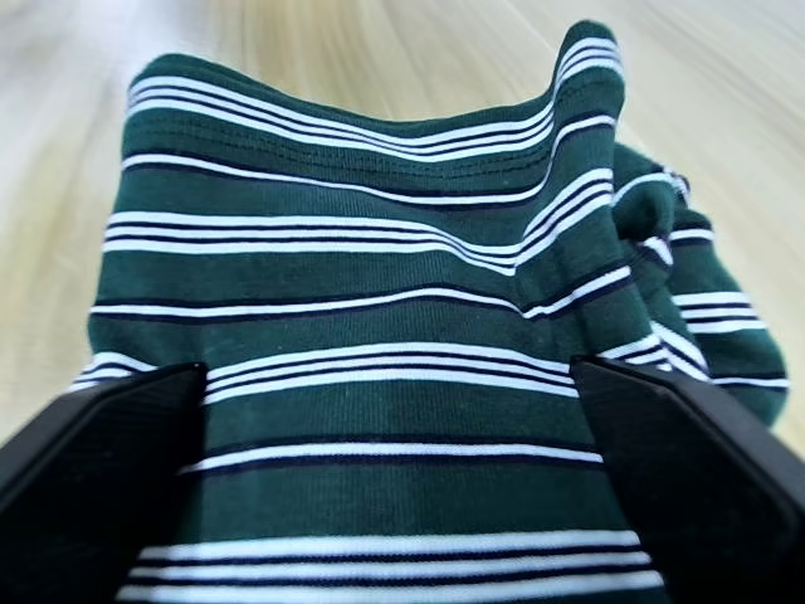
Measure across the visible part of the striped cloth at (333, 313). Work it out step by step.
Real size ~ 17.2 cm
Opposite edges: (92, 314), (753, 312)
Size in pixels = sqrt((753 - 92)**2 + (314 - 312)**2) = 661 px
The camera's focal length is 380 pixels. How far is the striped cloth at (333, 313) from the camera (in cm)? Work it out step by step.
Distance = focal length * real size / size in pixels = 380 * 17.2 / 661 = 9.9 cm
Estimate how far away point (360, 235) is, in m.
0.112
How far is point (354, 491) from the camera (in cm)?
7.3
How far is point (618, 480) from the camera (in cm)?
7.9
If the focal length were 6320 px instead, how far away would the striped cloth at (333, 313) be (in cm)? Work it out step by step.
Distance = focal length * real size / size in pixels = 6320 * 17.2 / 661 = 164.5 cm
